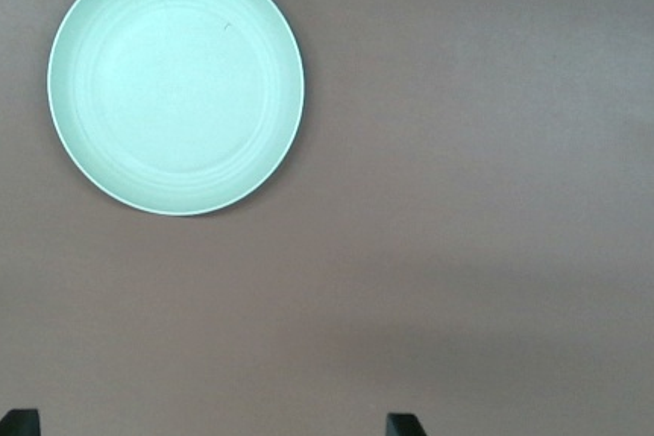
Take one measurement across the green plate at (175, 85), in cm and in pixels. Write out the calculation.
True size ~ 22.9 cm
Edge pixels: (59, 27), (291, 143)
Size in pixels = sqrt((291 - 59)**2 + (143 - 27)**2) = 259 px
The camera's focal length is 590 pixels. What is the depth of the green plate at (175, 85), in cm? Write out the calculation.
Depth = focal length * true size / size in pixels = 590 * 22.9 / 259 = 52.2 cm
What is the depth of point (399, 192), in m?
0.563
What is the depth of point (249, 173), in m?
0.546
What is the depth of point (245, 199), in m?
0.561
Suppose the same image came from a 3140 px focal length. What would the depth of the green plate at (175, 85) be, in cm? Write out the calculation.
Depth = focal length * true size / size in pixels = 3140 * 22.9 / 259 = 277.6 cm
